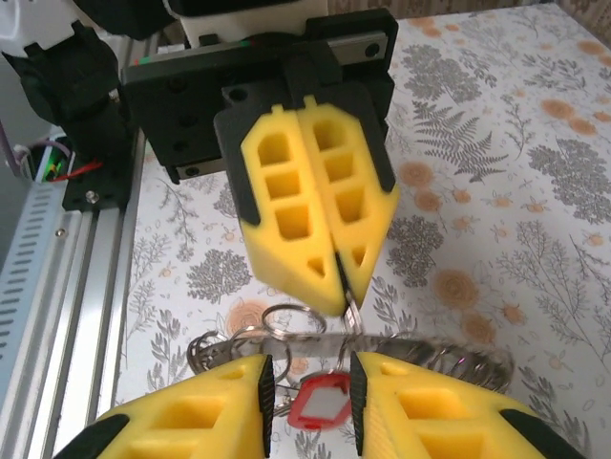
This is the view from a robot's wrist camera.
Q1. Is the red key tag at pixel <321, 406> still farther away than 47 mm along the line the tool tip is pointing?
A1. No

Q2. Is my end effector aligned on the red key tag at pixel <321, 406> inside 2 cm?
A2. No

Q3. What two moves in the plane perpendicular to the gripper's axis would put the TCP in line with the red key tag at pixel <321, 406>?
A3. Right: 3 mm, down: 38 mm

